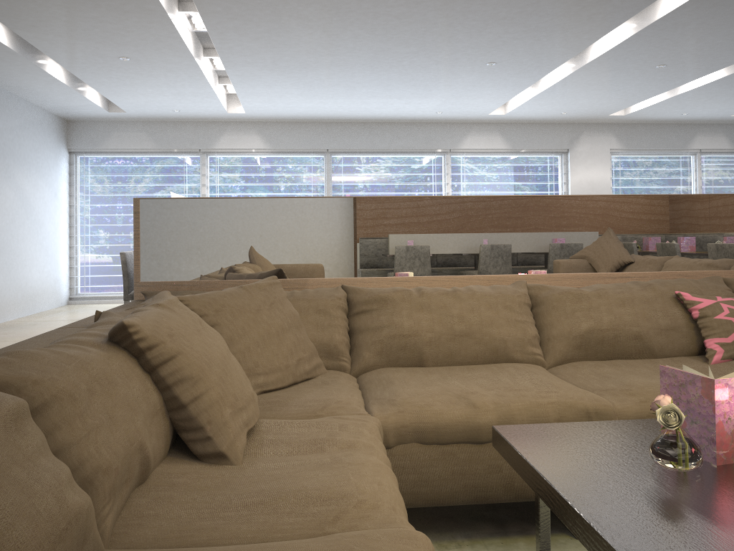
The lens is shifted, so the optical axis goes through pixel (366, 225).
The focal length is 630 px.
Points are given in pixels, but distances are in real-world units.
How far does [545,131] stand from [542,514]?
8.50 meters

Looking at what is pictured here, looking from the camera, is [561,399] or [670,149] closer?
[561,399]

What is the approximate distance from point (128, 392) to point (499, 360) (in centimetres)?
138

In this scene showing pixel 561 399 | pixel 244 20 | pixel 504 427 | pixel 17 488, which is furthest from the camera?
pixel 244 20

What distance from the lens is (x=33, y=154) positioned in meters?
7.54

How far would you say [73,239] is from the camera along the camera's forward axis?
28.5ft

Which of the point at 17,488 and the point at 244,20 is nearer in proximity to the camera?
the point at 17,488

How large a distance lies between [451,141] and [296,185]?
2320mm

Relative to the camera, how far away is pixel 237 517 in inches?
40.7

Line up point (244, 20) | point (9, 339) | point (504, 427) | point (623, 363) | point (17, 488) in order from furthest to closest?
point (9, 339) > point (244, 20) > point (623, 363) > point (504, 427) > point (17, 488)

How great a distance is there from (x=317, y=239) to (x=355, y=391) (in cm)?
75

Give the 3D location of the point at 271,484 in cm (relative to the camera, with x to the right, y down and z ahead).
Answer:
(-17, 47, 114)

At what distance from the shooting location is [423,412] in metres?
1.69

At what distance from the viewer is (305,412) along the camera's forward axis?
5.48 feet

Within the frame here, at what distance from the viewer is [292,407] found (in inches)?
66.9

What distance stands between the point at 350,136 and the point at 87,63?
3923 mm

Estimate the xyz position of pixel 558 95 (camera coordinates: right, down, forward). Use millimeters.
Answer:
(2253, -1538, 7475)

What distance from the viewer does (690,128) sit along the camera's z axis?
952 cm

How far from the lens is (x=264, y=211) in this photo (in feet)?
8.13

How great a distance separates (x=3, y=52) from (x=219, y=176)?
371cm

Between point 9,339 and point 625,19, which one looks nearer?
point 625,19

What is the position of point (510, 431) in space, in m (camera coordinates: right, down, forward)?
(0.32, 0.45, 1.39)

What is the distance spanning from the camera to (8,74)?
623cm
